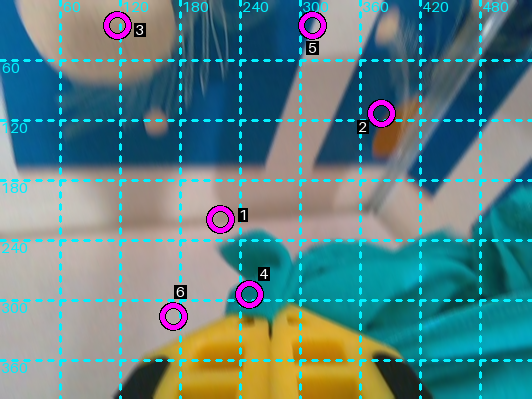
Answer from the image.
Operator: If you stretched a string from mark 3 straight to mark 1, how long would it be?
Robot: Estimated: 410 mm.
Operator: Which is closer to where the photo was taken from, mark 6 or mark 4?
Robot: That would be mark 4.
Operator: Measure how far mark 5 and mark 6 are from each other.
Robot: That's roughly 508 mm.
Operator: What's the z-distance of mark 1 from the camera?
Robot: Roughly 710 mm.
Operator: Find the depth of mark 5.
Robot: About 521 mm.
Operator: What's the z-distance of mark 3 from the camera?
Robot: It's about 408 mm away.
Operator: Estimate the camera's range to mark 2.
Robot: Looks like 727 mm.
